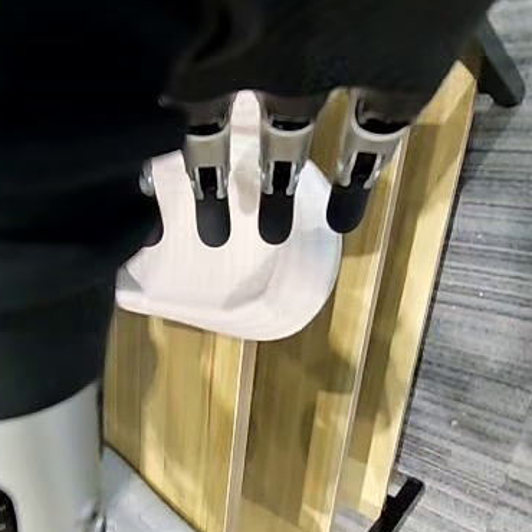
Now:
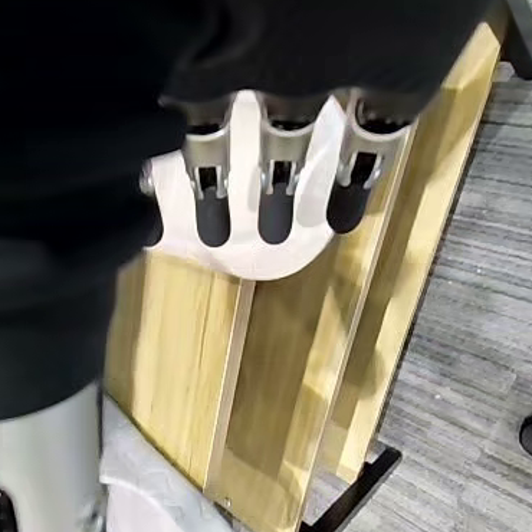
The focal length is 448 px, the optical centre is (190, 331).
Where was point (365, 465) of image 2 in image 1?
[388, 498]
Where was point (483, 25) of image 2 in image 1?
[458, 61]
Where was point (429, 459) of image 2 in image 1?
[453, 487]
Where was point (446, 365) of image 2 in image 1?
[459, 390]
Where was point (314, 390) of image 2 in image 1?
[326, 429]
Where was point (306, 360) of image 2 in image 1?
[316, 402]
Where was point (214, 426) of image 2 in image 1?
[228, 484]
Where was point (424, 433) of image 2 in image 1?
[445, 461]
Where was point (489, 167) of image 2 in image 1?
[479, 193]
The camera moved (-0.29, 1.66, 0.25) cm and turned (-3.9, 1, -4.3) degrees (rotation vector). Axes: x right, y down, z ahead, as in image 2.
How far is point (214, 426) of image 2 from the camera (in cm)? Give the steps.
In image 1: (228, 484)
Lens distortion: small
Without the rotation = (228, 484) rotated by (3.9, -1, 4.3) degrees = (209, 453)
Shift in y = 453 - 426 = 27 px
Pixels from centre = 453 - 331 = 122 px
Depth = (focal length × move down - pixels from centre × move ahead) / shift = (448 × 1.66 - 122 × 0.25) / 27 = (743.68 - 30.5) / 27 = 713.18 / 27 = 26.4 cm
